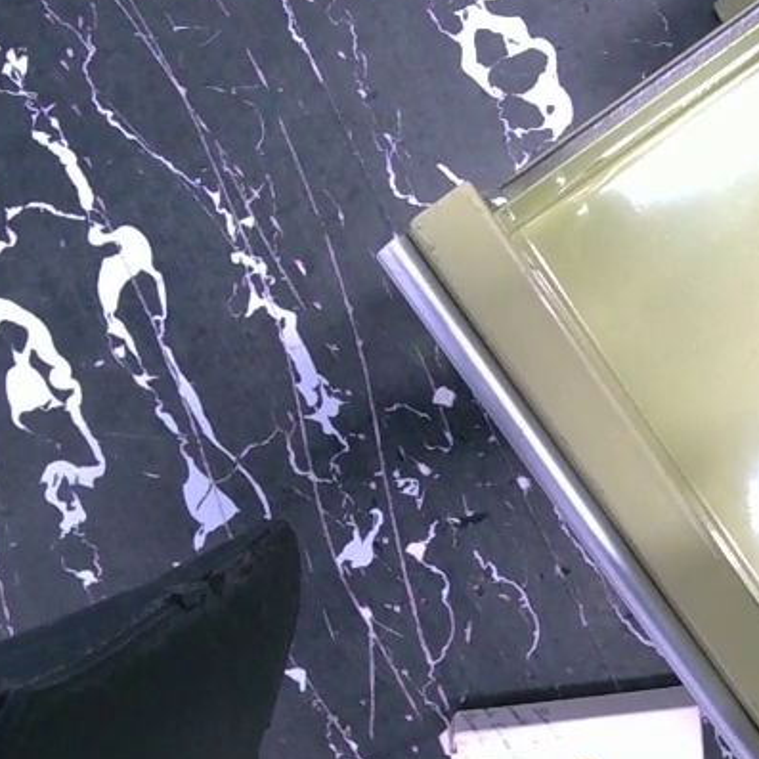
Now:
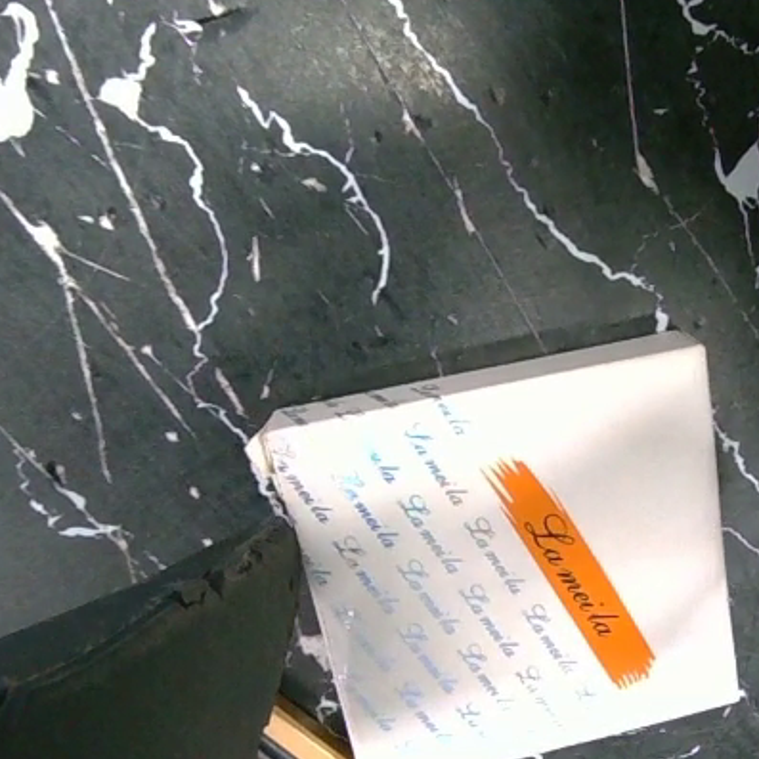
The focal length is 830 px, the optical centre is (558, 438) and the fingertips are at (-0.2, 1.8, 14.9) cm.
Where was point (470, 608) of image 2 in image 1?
out of view
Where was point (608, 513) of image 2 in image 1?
out of view
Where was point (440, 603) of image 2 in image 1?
out of view
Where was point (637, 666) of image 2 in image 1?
out of view
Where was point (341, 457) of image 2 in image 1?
[490, 749]
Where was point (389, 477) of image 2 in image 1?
out of view
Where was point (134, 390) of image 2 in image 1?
[395, 692]
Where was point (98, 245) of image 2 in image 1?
[391, 619]
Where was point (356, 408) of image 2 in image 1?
[503, 721]
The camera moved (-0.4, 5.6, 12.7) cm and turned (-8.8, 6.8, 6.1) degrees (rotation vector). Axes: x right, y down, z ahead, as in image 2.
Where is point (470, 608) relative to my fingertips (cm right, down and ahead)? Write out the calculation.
Same point in image 1: out of view, so can't triangulate
Depth ≈ 15.3 cm
Right of the camera = (x - centre x) * depth / focal length = (470 - 558) * 15.3 / 830 = -1.6 cm
Down from the camera = (y - centre y) * depth / focal length = (608 - 438) * 15.3 / 830 = 3.1 cm
From the fingertips = (right, down, depth) - fingertips = (-1.6, 3.1, 15.3) - (-0.2, 1.8, 14.9) = (-1.4, 1.3, 0.4) cm
Between the fingers? maybe
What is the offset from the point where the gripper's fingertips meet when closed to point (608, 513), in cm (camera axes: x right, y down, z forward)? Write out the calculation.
Same point in image 1: out of view, so can't triangulate
Depth ≈ 15.2 cm
Right of the camera = (x - centre x) * depth / focal length = (608 - 558) * 15.2 / 830 = 0.9 cm
Down from the camera = (y - centre y) * depth / focal length = (513 - 438) * 15.2 / 830 = 1.4 cm
From the fingertips = (right, down, depth) - fingertips = (0.9, 1.4, 15.2) - (-0.2, 1.8, 14.9) = (1.1, -0.4, 0.3) cm
Between the fingers? yes
